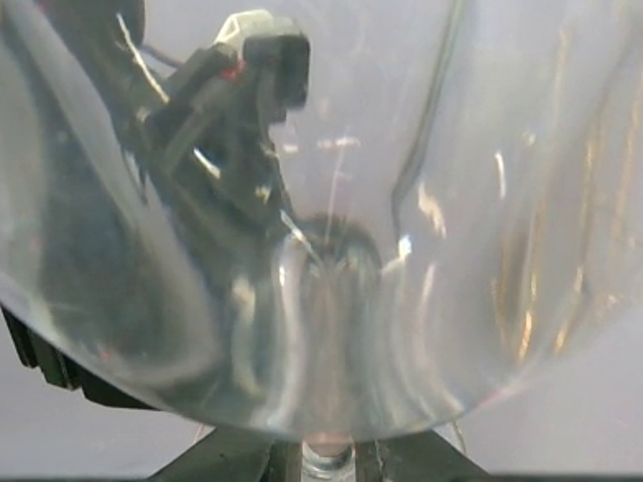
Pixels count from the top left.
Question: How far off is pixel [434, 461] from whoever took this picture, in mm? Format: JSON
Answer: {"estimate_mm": 84}

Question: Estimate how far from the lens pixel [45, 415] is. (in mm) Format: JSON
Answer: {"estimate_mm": 643}

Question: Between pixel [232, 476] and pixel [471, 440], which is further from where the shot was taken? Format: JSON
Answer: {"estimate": "pixel [471, 440]"}

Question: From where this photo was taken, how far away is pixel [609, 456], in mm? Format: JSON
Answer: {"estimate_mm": 703}

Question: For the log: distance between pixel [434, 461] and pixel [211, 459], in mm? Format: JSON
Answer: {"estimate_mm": 30}

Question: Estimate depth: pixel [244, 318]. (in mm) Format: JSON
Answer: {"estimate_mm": 128}

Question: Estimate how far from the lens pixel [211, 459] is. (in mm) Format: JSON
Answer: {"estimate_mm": 85}

